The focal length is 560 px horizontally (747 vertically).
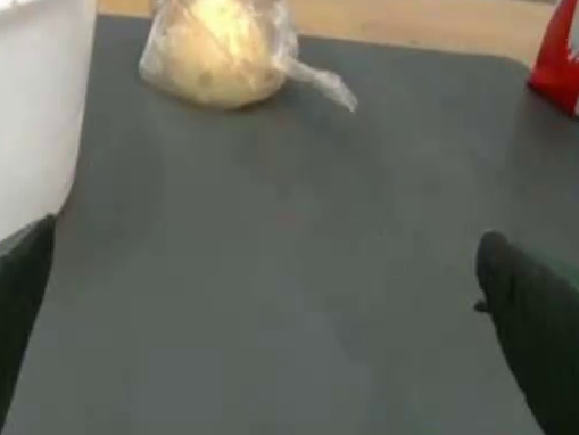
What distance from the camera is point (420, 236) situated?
1.036ft

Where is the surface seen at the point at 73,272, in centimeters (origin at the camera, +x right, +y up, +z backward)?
(-9.5, -1.8, -23.2)

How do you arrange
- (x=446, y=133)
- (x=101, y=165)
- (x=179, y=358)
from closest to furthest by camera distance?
(x=179, y=358) → (x=101, y=165) → (x=446, y=133)

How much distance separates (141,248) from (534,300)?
0.611ft

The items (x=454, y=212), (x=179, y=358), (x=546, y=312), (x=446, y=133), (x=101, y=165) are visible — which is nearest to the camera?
(x=546, y=312)

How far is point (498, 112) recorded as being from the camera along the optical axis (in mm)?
491

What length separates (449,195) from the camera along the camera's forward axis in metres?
0.360

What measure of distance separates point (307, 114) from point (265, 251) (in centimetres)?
14.9

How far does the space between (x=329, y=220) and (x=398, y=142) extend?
4.60 inches

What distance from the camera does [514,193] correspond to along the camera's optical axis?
0.378m

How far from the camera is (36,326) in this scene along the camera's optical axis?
8.09 inches

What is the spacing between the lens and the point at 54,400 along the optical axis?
7.28 inches

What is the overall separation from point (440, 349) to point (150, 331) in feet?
0.418

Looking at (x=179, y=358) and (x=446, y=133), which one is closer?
(x=179, y=358)

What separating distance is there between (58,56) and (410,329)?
174 millimetres

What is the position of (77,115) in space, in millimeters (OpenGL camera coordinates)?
(-98, 35, -246)

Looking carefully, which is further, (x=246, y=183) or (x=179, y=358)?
(x=246, y=183)

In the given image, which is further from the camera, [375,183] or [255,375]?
[375,183]

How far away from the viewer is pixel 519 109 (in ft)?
1.659

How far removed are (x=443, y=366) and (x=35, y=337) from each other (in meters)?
0.169

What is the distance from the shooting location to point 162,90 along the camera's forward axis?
38.1cm

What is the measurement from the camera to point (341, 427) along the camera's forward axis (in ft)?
0.681

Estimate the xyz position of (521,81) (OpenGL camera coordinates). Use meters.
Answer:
(0.223, 0.099, -0.570)
